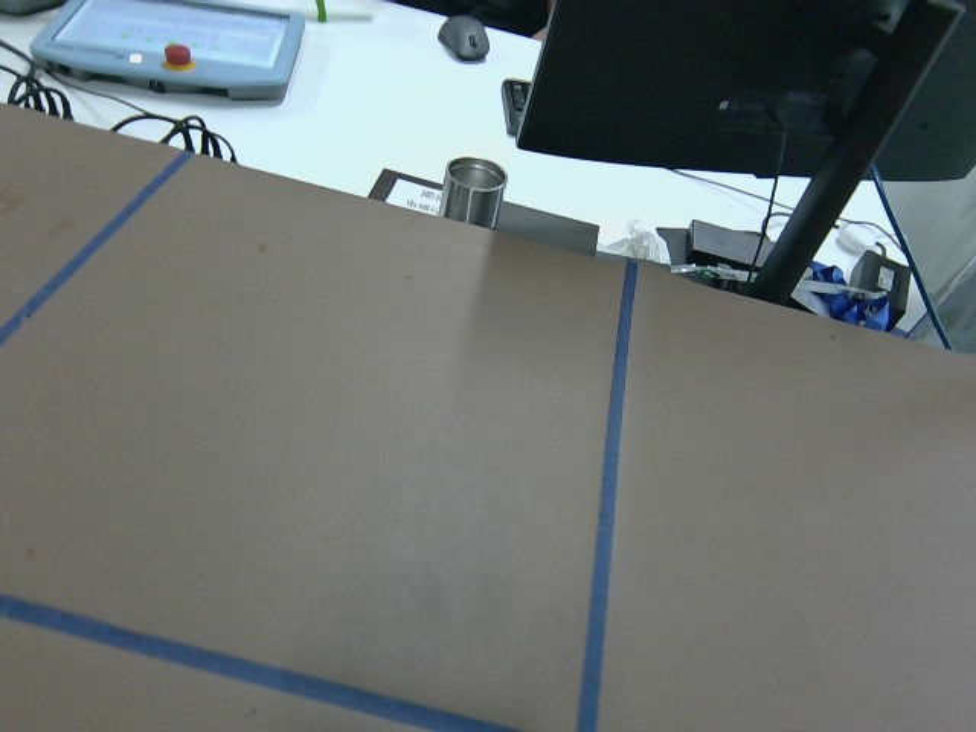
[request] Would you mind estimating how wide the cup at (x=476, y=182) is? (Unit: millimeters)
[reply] 53 millimeters.
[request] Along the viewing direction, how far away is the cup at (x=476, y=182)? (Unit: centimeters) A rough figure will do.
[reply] 64 centimeters.
